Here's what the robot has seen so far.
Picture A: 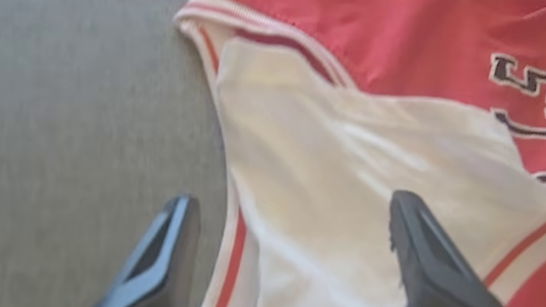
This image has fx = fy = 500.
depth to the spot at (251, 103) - 187 millimeters.
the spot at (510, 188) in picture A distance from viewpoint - 189 millimeters.
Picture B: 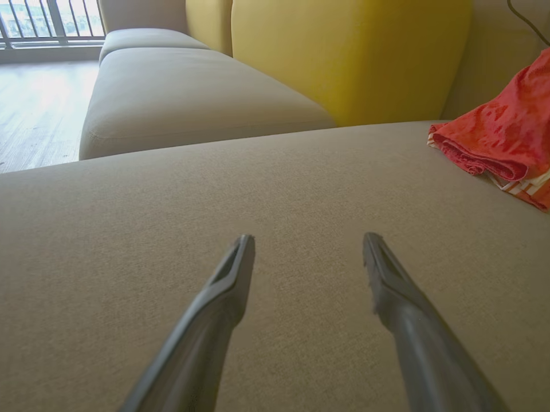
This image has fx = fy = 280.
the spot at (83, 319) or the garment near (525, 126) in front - The spot at (83, 319).
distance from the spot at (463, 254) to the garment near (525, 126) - 218 millimeters.
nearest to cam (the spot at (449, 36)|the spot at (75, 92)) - The spot at (449, 36).
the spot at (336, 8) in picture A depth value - 240 millimeters.
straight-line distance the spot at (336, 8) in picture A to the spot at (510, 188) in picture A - 116 millimeters.
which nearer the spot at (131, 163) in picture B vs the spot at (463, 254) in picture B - The spot at (463, 254) in picture B.
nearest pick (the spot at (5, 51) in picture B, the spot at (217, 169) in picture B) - The spot at (217, 169) in picture B.
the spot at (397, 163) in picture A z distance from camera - 187 millimeters.
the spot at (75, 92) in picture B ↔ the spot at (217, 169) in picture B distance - 2192 millimeters.
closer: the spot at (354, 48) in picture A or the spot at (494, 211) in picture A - The spot at (494, 211) in picture A.
